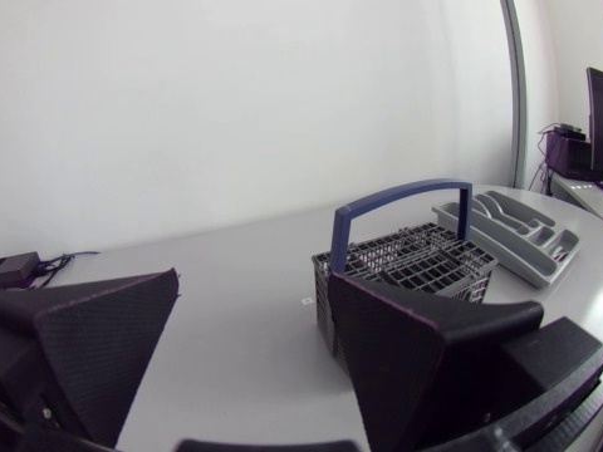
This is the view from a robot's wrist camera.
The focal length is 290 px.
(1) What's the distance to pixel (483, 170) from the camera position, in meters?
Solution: 1.128 m.
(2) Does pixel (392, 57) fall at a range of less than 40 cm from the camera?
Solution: No.
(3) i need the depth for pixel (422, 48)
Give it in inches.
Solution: 31.4 in.
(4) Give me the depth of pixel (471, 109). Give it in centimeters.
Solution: 97.7 cm.
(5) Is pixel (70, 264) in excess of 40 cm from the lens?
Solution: Yes.
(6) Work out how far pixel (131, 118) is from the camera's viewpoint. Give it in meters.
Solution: 0.581 m.
